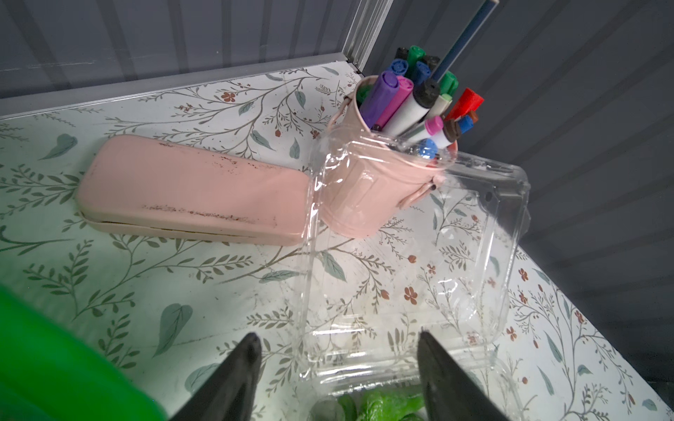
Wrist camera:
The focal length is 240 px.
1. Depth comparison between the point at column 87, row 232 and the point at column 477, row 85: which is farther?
point at column 477, row 85
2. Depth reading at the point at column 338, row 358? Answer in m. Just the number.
0.194
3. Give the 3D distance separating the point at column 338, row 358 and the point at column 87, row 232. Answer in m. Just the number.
0.209
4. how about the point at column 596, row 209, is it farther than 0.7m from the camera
nope
